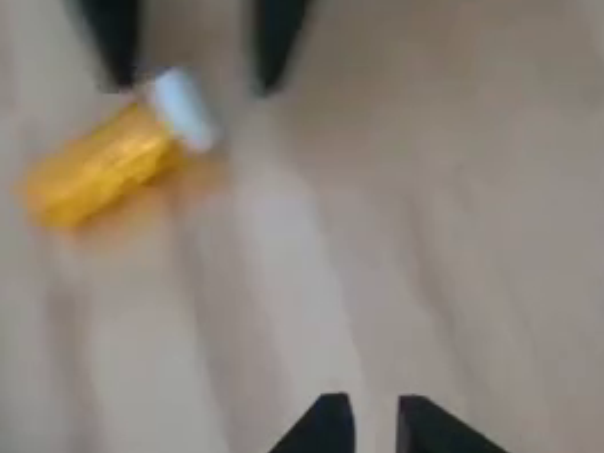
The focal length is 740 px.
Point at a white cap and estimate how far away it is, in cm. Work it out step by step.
Position in the image: (177, 101)
Endpoints: (160, 74), (209, 149)
Apparent size = √((209 - 160)² + (149 - 74)²) = 90 px
Real size ≈ 2.7 cm
Distance = focal length × real size / apparent size = 740 × 2.7 / 90 = 22.2 cm
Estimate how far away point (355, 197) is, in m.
0.222
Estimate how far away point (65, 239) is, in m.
0.247
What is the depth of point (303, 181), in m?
0.228
